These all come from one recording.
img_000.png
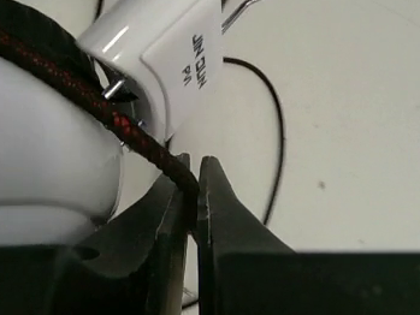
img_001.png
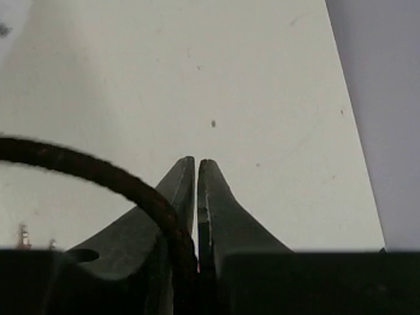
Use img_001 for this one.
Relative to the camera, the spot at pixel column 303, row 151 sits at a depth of 54 centimeters.
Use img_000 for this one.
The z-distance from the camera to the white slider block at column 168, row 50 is 10 centimeters.
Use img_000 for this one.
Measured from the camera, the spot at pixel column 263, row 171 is 41 centimeters away.
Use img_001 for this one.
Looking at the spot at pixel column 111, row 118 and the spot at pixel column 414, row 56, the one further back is the spot at pixel column 414, row 56.
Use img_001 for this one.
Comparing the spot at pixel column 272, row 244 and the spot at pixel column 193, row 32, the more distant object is the spot at pixel column 193, row 32.
